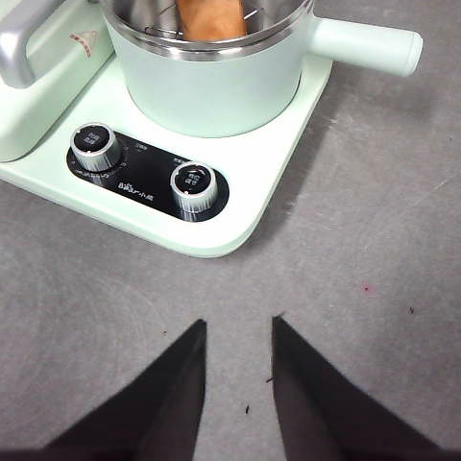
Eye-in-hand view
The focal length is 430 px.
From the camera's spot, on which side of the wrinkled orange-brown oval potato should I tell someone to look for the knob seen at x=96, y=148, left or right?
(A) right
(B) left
B
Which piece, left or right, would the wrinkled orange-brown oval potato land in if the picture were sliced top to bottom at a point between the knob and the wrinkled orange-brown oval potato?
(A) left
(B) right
B
